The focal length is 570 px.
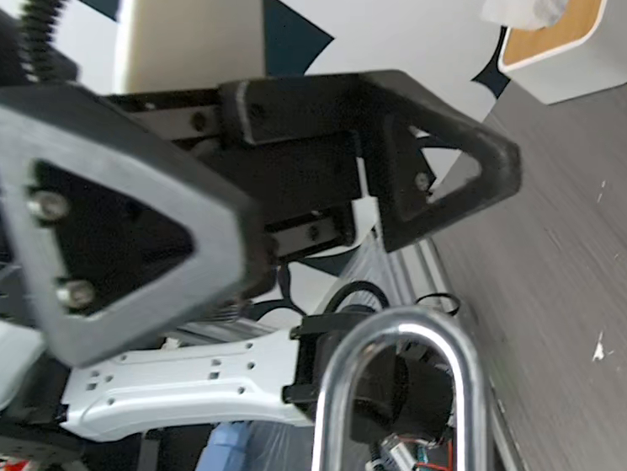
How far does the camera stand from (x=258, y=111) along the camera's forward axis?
0.206 m

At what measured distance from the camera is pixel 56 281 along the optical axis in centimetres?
17.1

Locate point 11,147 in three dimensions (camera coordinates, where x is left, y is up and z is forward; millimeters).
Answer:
(69, 19, 166)

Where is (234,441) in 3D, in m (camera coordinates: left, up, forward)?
(0.105, -0.279, 0.857)

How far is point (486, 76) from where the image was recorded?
0.671 meters

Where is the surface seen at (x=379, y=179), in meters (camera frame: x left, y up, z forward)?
(-0.028, 0.021, 0.234)

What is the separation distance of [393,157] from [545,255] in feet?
0.923

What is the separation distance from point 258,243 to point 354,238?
0.124 m

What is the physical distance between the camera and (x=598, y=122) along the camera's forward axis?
44.8 cm

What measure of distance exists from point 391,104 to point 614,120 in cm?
30.6

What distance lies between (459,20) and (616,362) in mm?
423

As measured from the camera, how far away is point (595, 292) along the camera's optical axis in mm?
387

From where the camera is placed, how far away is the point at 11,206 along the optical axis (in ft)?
0.561

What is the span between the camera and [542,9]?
0.467 metres

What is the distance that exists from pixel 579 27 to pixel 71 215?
1.300 feet

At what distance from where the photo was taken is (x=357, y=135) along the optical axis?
235 mm

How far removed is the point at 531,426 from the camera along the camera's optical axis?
0.400 m
